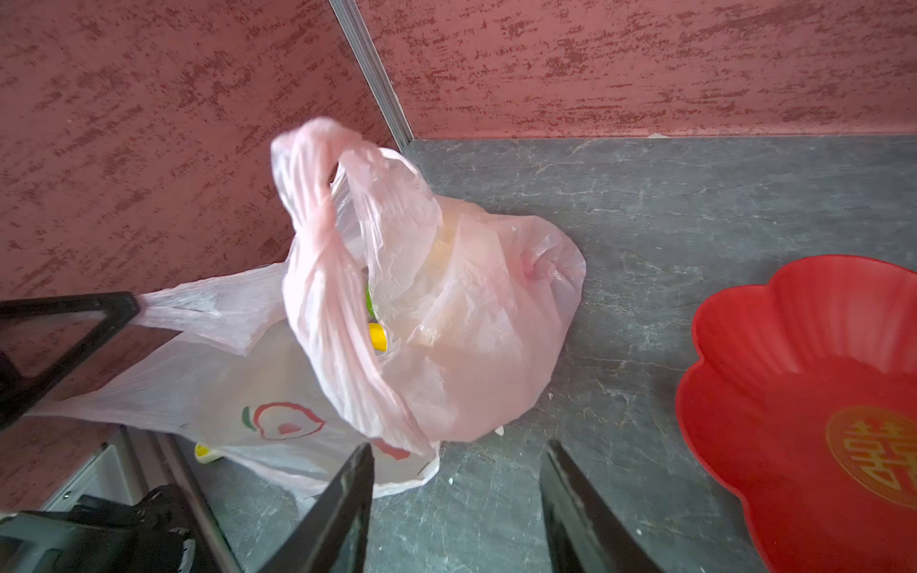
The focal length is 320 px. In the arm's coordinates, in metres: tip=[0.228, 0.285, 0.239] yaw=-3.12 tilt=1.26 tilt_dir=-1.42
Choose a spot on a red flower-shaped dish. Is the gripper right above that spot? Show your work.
Red flower-shaped dish: at (797, 398)
Going straight down, the gripper lands at: (561, 552)
Gap right in the image ≈ 0.202 m
Gap up in the image ≈ 0.080 m
Image right, in the arm's axes = (cos(yaw), sin(yaw)) = (cos(-3.12), sin(-3.12)) = (-1.000, -0.022)
Image up, in the arm's axes = (-sin(yaw), cos(yaw)) = (0.022, -1.000)
Move = gap right × image right + gap up × image up = 0.202 × (-1.000, -0.022) + 0.080 × (0.022, -1.000) = (-0.200, -0.084) m
Goal = tip + move = (0.228, 0.285) + (-0.200, -0.084) = (0.028, 0.201) m
Distance to move = √((-0.200)² + (-0.084)²) = 0.217 m
Lined up (within 0.02 m)? 0.217 ≥ 0.02, so no
